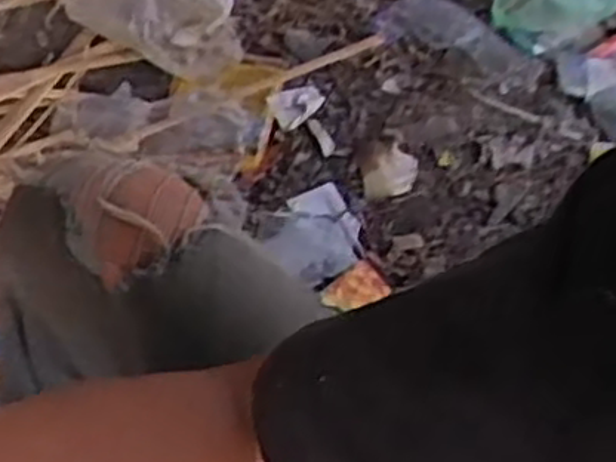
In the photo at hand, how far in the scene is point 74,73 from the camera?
1.17m

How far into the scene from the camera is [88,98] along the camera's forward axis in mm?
1168

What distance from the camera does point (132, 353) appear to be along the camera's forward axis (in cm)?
50.7

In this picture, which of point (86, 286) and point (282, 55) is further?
point (282, 55)

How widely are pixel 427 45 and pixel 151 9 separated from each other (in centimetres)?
33.2

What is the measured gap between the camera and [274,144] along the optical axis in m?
1.17

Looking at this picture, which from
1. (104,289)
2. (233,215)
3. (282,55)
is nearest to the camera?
(104,289)

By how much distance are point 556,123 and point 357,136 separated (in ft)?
0.73

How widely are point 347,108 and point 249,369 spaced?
0.84 m

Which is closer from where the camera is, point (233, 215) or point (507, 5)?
point (233, 215)

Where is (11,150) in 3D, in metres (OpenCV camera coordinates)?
(-0.334, -0.091, 1.143)

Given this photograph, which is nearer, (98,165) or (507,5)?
(98,165)

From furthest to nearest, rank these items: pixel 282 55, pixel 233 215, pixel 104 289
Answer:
1. pixel 282 55
2. pixel 233 215
3. pixel 104 289

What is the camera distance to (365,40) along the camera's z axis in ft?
4.07

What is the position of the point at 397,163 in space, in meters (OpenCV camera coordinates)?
(0.099, -0.075, 1.154)

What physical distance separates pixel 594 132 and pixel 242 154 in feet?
1.29

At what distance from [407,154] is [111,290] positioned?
713mm

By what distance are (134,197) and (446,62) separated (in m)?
0.79

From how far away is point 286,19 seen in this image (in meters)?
1.28

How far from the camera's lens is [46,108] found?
3.810 ft

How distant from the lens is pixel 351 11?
1.27 m

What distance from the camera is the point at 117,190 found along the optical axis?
0.50 m

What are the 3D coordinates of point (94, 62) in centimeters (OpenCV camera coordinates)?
(-24.7, -19.4, 118.0)
